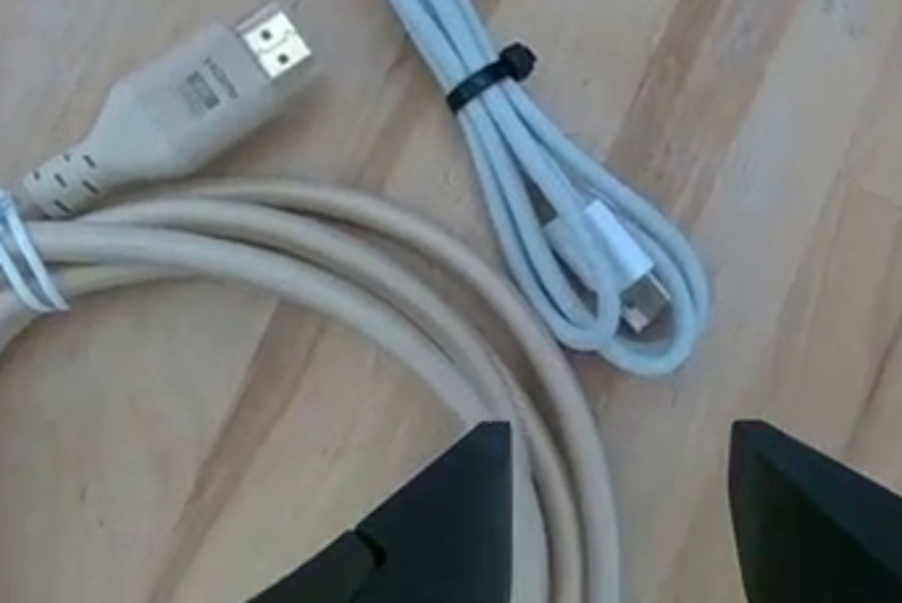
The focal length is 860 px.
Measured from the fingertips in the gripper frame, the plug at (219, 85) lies 7 cm to the left, 4 cm up and 6 cm forward.
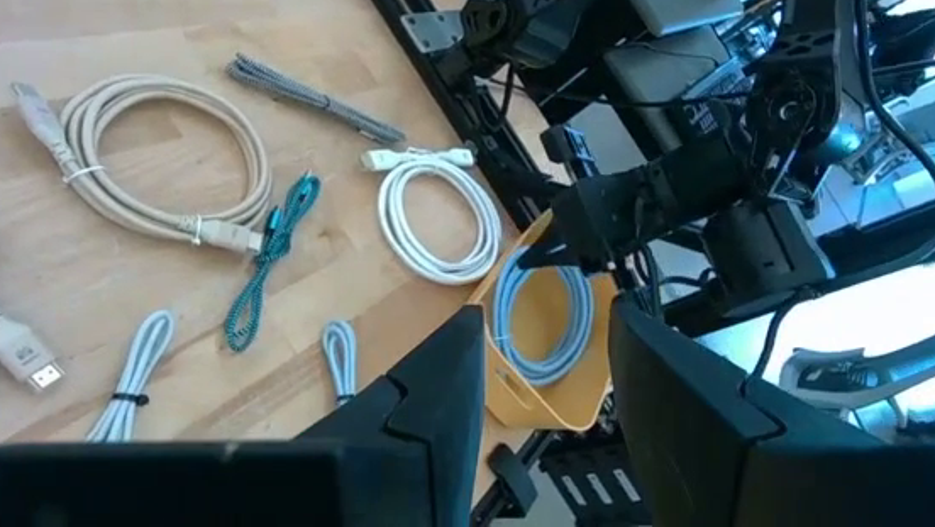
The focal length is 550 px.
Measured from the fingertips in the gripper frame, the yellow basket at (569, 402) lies 6 cm to the right, 26 cm down and 32 cm forward.
